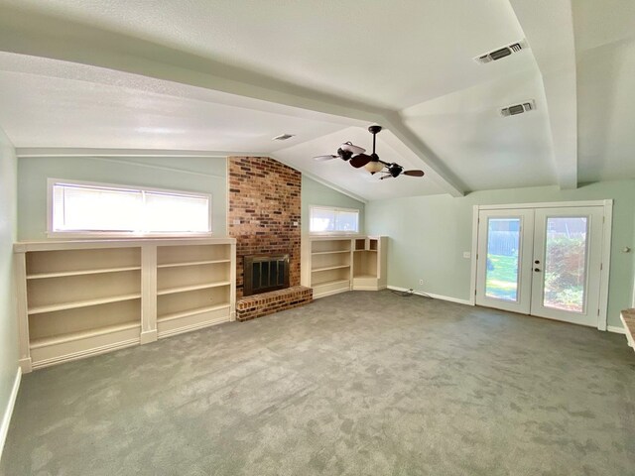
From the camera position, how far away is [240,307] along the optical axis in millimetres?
4828

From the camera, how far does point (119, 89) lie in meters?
2.10

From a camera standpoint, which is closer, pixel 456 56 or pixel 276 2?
pixel 276 2

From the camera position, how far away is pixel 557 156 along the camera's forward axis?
147 inches

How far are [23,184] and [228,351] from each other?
124 inches

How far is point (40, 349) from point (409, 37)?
4.81m

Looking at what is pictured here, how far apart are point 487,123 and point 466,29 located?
1994 millimetres

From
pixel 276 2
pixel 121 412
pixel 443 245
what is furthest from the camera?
pixel 443 245

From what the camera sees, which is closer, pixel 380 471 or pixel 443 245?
pixel 380 471

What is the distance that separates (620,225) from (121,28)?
265 inches

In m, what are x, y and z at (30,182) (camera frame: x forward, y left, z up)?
(3.32, 3.44, 0.66)

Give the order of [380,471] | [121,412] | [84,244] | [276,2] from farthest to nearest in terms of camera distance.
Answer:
[84,244] > [121,412] > [380,471] > [276,2]

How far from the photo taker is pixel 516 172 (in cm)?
474

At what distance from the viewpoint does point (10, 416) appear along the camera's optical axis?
7.67 ft

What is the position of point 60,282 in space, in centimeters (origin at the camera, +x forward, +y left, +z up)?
(352, 327, -56)

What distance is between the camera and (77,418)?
234 centimetres

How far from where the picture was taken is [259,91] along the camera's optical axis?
2.34 m

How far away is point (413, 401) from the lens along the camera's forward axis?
2.62 metres

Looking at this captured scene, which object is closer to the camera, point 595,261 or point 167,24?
point 167,24

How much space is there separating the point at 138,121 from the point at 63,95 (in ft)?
2.54

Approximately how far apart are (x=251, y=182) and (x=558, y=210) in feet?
18.7

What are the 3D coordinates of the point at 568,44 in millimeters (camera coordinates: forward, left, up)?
(1896, -1716, 1329)

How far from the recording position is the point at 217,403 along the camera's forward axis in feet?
8.45
